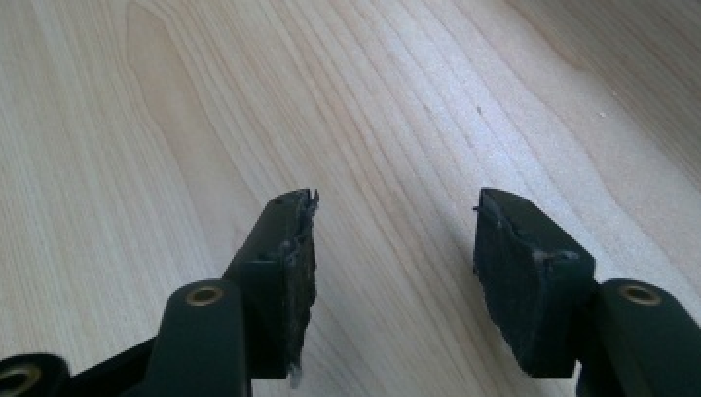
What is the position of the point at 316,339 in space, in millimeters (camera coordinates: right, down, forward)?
(-11, 46, 138)

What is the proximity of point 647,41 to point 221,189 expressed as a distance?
154mm

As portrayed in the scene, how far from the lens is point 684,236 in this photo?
116 millimetres

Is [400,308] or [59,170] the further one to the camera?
[59,170]

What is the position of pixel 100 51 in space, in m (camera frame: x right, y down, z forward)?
(-0.115, -0.068, 0.197)

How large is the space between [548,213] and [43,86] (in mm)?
226

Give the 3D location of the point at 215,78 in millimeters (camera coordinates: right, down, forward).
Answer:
(-55, -49, 175)

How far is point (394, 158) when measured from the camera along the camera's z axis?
0.477 feet

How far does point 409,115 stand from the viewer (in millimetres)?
148

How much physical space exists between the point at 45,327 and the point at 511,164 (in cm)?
18.7

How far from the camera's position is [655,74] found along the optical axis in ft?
0.42

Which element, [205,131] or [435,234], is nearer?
[435,234]

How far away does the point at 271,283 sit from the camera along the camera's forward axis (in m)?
0.07

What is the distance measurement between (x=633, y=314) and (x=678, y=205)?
0.08 meters

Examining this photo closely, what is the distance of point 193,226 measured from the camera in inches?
6.34

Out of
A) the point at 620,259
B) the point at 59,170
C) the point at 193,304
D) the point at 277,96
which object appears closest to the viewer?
the point at 193,304

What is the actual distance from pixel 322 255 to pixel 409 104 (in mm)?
61

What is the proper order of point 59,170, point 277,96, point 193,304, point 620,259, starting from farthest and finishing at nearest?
1. point 59,170
2. point 277,96
3. point 620,259
4. point 193,304

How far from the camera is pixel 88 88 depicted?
194 mm

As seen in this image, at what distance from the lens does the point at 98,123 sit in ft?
0.61

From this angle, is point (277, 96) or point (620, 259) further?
point (277, 96)

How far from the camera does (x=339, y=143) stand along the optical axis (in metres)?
0.15

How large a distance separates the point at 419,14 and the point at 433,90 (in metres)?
0.03
